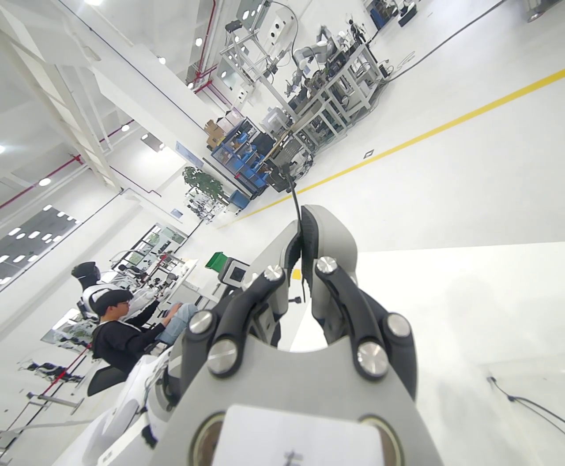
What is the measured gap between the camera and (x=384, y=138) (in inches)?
93.95

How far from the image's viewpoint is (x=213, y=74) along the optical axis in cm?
639.9

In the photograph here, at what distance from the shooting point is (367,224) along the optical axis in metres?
1.618

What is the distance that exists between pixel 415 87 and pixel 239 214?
4.539 m

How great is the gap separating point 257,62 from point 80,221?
6.486 metres

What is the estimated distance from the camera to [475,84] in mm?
1780

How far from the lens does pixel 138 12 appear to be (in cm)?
434.9

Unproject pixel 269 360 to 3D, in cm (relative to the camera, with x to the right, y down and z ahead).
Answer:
(-0.9, 4.4, 6.1)

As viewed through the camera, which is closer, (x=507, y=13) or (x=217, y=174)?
(x=507, y=13)

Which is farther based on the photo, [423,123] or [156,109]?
[156,109]

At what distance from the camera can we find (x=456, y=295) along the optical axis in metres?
0.314

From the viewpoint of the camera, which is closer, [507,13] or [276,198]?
[507,13]

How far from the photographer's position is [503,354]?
24.1 centimetres

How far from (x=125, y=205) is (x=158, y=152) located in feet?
6.639

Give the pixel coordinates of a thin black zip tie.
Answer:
(293, 193)

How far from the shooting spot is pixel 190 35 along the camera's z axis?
17.726 feet

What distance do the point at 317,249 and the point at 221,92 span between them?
8127mm

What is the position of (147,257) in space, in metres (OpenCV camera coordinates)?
(-4.360, 1.145, 5.626)
